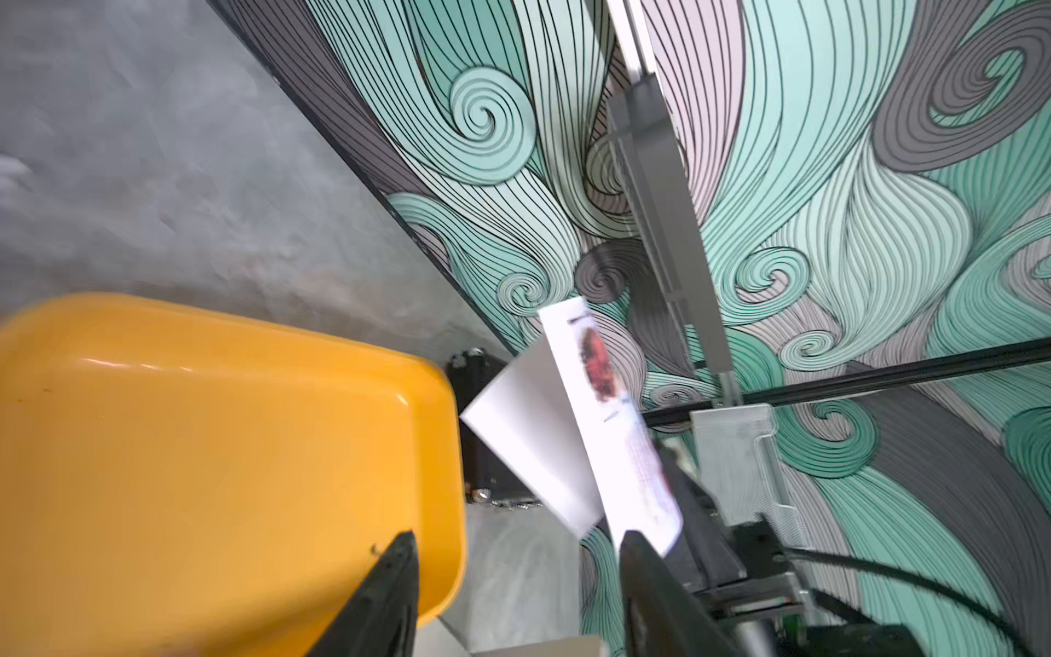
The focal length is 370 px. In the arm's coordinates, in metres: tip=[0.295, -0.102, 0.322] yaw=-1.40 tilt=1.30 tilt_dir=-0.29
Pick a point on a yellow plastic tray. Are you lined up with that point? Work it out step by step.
Yellow plastic tray: pixel (224, 455)
Where the gripper would land if lowered vertically: (104, 572)
Offset right in the image ≈ 0.039 m
Offset up in the image ≈ 0.080 m
Image right, in the arm's axes = (cos(yaw), sin(yaw)) = (cos(-1.40), sin(-1.40)) = (0.170, -0.985)
Image up, in the arm's axes = (-sin(yaw), cos(yaw)) = (0.985, 0.170)
Move = offset right × image right + offset up × image up = 0.039 × (0.170, -0.985) + 0.080 × (0.985, 0.170) = (0.085, -0.025) m
Goal = tip + move = (0.295, -0.102) + (0.085, -0.025) = (0.380, -0.127) m
Length of the move = √(0.085² + (-0.025)²) = 0.089 m
Lined up (within 0.02 m)? 0.089 ≥ 0.02, so no
